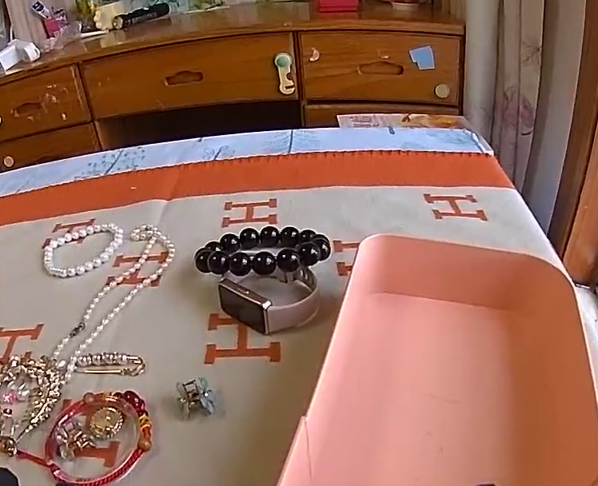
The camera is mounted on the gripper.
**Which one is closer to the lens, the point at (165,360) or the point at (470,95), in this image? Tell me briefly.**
It looks like the point at (165,360) is nearer.

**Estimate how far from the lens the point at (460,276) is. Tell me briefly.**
Estimated at 29.0 cm.

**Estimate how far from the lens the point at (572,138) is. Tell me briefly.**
Somewhere near 76.3 cm.

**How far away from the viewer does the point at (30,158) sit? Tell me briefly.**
The camera is 114.9 cm from the point at (30,158).

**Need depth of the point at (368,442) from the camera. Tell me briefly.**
22.1 cm.

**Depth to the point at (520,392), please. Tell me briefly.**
About 23.8 cm.

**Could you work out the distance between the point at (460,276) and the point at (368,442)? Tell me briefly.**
approx 12.2 cm

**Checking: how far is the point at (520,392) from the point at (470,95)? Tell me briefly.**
Around 84.8 cm, point to point.

